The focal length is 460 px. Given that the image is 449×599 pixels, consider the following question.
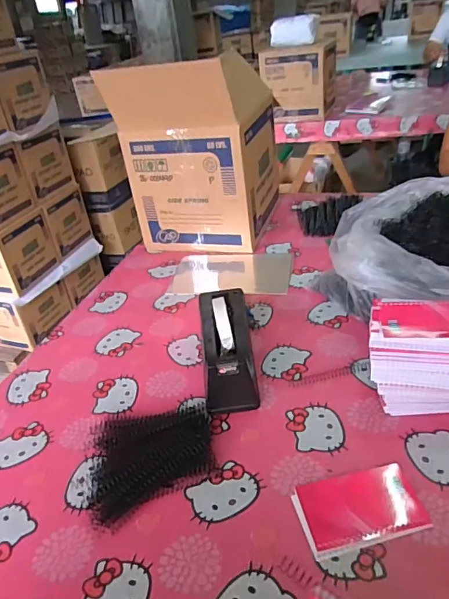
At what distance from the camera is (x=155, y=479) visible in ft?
1.91

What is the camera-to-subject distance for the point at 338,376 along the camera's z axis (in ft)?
2.35

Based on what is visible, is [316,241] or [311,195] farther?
[311,195]

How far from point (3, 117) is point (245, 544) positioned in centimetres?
209.3

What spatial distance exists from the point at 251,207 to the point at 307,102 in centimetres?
136.2

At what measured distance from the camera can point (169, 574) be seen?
0.49m

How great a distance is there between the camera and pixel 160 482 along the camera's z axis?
582mm

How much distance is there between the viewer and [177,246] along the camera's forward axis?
1.17 meters

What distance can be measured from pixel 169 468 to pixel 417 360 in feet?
1.14

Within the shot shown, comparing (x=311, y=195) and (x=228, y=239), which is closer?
(x=228, y=239)

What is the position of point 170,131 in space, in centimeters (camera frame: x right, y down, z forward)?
(-11.7, -36.5, 100.3)

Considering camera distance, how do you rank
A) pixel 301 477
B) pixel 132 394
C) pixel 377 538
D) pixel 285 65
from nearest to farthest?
pixel 377 538, pixel 301 477, pixel 132 394, pixel 285 65

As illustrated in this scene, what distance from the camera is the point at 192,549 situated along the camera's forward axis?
0.52 m

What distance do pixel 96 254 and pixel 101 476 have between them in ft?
7.06

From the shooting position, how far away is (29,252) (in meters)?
2.10

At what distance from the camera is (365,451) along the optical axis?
590mm

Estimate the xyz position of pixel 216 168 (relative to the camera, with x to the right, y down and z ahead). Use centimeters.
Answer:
(-1.8, -28.4, 99.7)

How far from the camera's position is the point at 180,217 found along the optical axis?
3.663ft

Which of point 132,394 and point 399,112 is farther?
point 399,112

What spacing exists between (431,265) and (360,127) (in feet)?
5.57

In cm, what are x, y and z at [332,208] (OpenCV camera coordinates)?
(27.5, -23.0, 117.1)

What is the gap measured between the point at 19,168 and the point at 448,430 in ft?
6.74

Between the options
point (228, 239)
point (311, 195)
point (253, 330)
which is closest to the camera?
point (253, 330)
